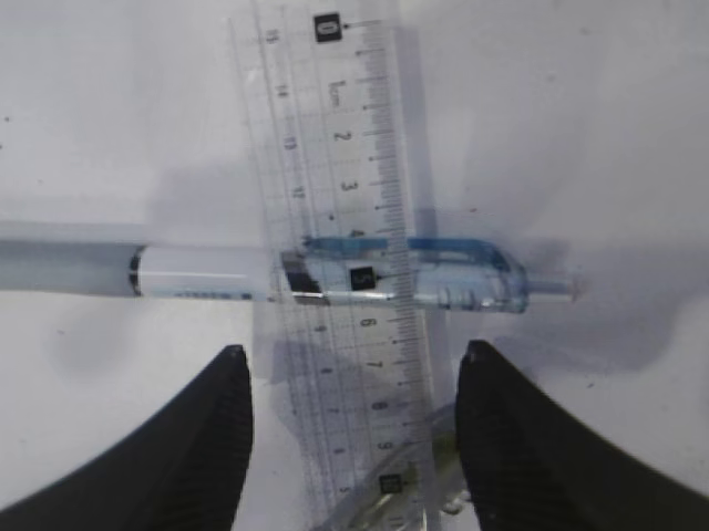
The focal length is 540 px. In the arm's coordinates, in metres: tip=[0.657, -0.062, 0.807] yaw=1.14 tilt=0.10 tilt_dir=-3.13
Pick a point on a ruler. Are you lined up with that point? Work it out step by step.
Ruler: at (338, 254)
Going straight down, the gripper lands at: (351, 348)
Error right in the picture ≈ -0.003 m
Error up in the picture ≈ 0.023 m
Picture right, in the arm's axes = (cos(yaw), sin(yaw)) = (cos(1.14), sin(1.14)) = (0.418, 0.909)
Picture up, in the arm's axes = (-sin(yaw), cos(yaw)) = (-0.909, 0.418)
Move = error right × picture right + error up × picture up = -0.003 × (0.418, 0.909) + 0.023 × (-0.909, 0.418) = (-0.022, 0.007) m
Goal = tip + move = (0.657, -0.062) + (-0.022, 0.007) = (0.635, -0.055) m
Length of the move = √((-0.022)² + 0.007²) = 0.023 m
Lined up (within 0.02 m)? 0.023 ≥ 0.02, so no
